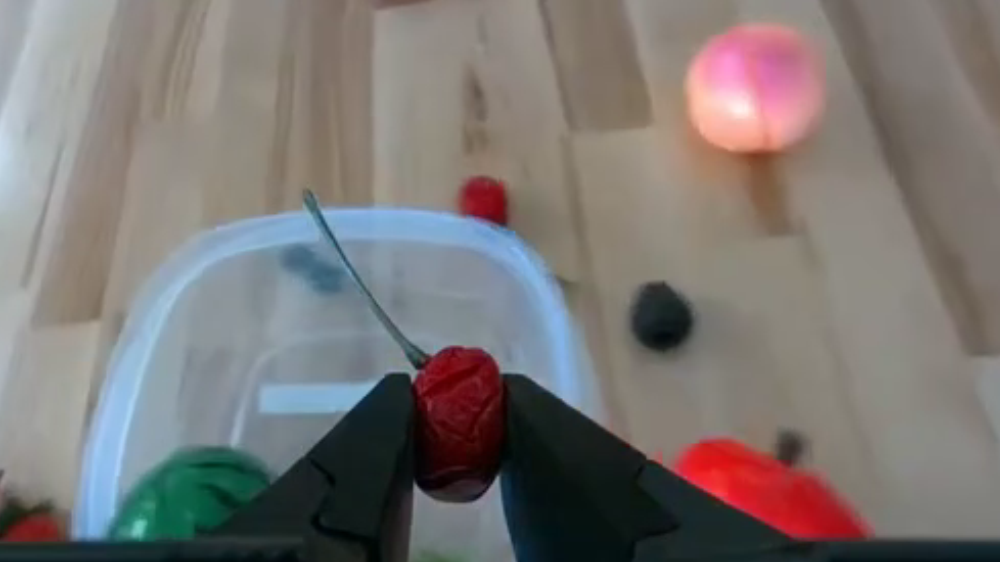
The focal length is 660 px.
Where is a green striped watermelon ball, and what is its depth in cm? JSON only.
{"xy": [211, 479], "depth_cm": 21.2}
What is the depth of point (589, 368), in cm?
25.7
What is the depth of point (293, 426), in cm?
26.8
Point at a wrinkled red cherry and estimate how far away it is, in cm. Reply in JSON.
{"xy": [457, 383], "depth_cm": 9.6}
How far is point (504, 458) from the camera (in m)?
0.095
